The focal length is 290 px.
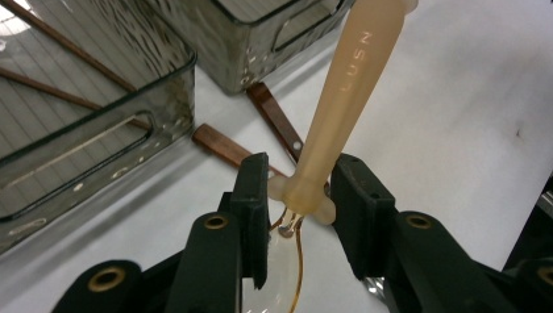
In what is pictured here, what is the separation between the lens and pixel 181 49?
0.496 ft

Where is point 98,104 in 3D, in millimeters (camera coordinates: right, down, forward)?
(-125, -36, 198)

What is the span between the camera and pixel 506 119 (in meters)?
0.290

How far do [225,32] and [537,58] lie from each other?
1.258ft

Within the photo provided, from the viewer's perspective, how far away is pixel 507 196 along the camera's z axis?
0.254 metres

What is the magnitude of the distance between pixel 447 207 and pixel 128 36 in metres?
0.283

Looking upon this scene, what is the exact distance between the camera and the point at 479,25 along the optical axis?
33.8 centimetres

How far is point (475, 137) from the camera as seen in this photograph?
0.892ft

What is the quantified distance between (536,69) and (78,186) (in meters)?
0.463

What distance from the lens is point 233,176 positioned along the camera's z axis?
206mm

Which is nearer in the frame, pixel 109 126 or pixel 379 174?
pixel 109 126

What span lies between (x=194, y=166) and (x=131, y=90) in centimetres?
7.3

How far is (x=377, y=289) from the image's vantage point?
0.197 m

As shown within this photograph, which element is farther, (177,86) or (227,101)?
(227,101)

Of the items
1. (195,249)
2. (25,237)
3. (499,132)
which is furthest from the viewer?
(499,132)

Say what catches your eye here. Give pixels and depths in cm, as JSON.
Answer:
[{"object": "translucent amber spoon", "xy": [346, 83], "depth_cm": 8.4}]

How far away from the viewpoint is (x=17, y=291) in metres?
0.154

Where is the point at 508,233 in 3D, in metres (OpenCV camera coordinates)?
(0.197, 0.065, 0.240)
